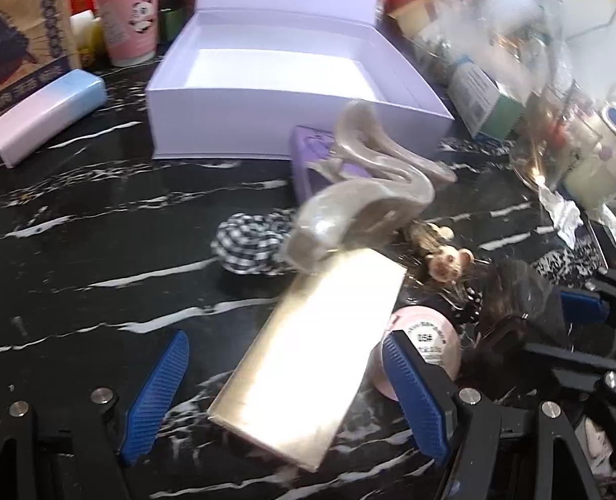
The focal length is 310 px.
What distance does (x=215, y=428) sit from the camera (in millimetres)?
124

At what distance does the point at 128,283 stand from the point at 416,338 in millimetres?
156

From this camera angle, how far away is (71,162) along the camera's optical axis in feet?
0.629

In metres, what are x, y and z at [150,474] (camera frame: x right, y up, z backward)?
(-0.071, -0.105, -0.103)

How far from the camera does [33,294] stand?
0.133 metres

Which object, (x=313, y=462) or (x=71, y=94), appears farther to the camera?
(x=71, y=94)

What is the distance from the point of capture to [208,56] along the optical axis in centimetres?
30.9

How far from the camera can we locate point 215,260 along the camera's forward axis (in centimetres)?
17.2

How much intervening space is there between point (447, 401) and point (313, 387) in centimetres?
5.2

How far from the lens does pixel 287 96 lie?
0.182 metres

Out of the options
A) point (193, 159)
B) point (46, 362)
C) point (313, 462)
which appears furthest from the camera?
point (193, 159)

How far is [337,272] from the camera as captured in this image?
0.136 metres

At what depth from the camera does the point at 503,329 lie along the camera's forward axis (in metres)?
0.099

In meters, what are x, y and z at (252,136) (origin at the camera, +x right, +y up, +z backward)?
(-0.038, 0.079, -0.205)

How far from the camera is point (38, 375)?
11.1 cm

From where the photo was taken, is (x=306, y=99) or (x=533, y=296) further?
(x=306, y=99)

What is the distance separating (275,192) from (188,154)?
2.84 inches

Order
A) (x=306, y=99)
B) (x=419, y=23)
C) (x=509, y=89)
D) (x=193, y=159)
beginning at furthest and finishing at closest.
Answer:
1. (x=419, y=23)
2. (x=509, y=89)
3. (x=193, y=159)
4. (x=306, y=99)

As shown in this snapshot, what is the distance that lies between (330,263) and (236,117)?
0.121 meters

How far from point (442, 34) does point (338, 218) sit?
375 millimetres

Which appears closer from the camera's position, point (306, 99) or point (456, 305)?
point (456, 305)

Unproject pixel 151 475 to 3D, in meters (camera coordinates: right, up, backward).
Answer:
(-0.070, -0.106, -0.103)

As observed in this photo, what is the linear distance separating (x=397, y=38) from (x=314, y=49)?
0.452 ft
